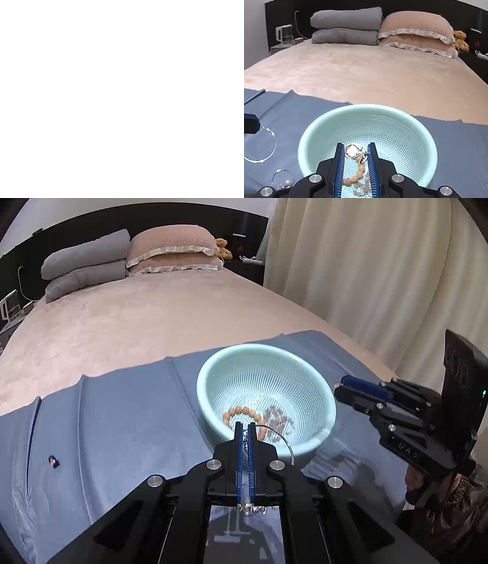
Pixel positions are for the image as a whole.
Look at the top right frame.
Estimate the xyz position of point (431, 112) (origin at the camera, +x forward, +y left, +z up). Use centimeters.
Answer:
(44.6, -19.4, -3.6)

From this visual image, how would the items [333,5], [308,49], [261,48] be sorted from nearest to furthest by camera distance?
[308,49] → [333,5] → [261,48]

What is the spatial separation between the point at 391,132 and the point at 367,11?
123.8 centimetres

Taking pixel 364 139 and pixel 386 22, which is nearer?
pixel 364 139

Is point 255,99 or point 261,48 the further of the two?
point 261,48

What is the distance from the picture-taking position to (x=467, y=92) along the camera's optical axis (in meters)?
0.595

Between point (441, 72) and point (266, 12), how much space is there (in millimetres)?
2285

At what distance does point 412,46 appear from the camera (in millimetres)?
1251

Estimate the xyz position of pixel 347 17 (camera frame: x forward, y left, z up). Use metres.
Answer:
(1.229, 0.145, 0.694)

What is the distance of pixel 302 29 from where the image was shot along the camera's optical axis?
173.3cm

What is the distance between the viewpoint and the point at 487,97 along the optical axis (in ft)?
1.907

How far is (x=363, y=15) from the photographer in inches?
48.05

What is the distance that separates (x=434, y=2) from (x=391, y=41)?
741 millimetres

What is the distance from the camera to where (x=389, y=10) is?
148.1cm

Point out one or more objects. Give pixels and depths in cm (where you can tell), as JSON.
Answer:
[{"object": "small pendant", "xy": [352, 150], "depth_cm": 12.4}, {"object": "thin hoop", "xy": [258, 145]}, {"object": "basket", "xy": [429, 143], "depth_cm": 23.1}]

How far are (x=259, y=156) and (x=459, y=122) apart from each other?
1.634 ft

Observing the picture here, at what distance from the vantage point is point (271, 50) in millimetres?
1536

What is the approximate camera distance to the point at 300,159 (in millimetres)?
194
